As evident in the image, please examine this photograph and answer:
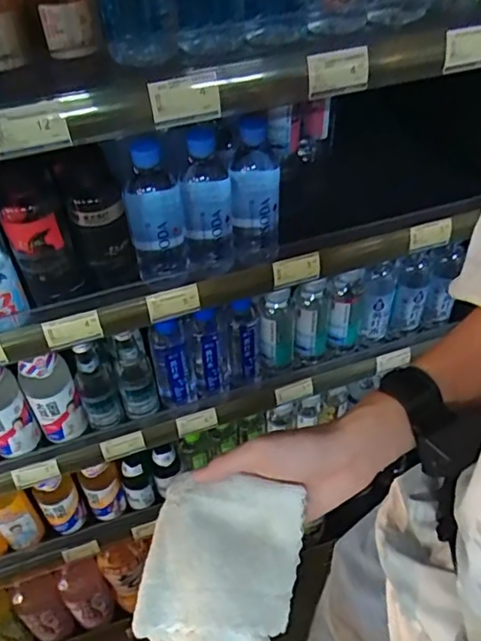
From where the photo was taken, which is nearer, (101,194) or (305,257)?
(101,194)

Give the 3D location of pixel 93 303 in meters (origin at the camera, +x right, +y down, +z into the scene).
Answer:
(-0.176, -0.020, 0.640)

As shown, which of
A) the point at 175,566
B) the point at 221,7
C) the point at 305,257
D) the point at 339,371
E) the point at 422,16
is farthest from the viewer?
the point at 339,371

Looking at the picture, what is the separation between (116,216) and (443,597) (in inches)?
18.89

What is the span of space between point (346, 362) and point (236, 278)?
30.7 cm

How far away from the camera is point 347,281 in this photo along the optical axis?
83.4 centimetres

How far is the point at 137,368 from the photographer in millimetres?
786

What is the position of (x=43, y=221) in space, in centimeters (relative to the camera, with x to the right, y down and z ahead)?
(-20.5, -10.4, 55.7)

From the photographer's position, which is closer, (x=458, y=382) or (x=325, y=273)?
(x=458, y=382)

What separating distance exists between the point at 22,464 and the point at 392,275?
2.071 ft

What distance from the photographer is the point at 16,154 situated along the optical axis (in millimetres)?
476

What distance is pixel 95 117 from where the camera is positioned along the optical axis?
1.625 ft

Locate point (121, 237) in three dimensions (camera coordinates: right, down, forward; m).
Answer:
(-0.136, -0.095, 0.616)

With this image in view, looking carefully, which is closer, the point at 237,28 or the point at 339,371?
the point at 237,28

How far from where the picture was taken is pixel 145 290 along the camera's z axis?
650mm

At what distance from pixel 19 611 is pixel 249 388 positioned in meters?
0.688

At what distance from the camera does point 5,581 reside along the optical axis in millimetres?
987

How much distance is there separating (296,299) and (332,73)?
354 millimetres

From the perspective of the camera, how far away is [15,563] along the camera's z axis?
0.972m

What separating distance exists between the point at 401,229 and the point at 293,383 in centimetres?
30.1

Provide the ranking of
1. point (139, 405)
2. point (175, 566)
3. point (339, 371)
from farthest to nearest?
point (339, 371)
point (139, 405)
point (175, 566)

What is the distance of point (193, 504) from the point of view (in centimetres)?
44.1

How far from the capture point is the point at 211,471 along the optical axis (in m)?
0.437
